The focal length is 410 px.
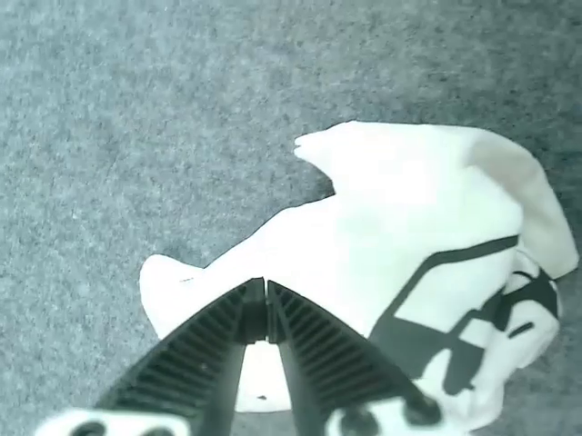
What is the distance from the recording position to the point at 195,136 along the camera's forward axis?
0.773 ft

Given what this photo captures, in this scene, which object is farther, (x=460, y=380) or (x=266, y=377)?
(x=266, y=377)

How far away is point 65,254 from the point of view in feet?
0.859

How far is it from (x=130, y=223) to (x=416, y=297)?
18.1 centimetres

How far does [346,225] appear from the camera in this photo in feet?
0.510

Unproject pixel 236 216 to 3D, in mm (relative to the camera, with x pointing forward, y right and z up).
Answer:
(235, -30, 1)

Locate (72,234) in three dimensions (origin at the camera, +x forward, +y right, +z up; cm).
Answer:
(25.9, -13.7, -1.0)

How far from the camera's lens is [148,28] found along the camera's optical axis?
23.5 cm

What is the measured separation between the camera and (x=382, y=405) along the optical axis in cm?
7.9

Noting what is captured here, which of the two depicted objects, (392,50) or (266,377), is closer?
(266,377)

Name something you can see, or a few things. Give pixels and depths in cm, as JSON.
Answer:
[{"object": "crumpled white shirt", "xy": [409, 246], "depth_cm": 13.6}]

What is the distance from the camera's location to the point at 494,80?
0.200 meters

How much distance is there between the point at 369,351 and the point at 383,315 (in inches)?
1.84

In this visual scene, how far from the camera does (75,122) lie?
25.2 centimetres

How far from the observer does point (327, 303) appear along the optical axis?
153 mm

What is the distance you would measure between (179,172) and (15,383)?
0.624 feet

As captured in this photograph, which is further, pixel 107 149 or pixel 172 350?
pixel 107 149

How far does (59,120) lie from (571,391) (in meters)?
0.322
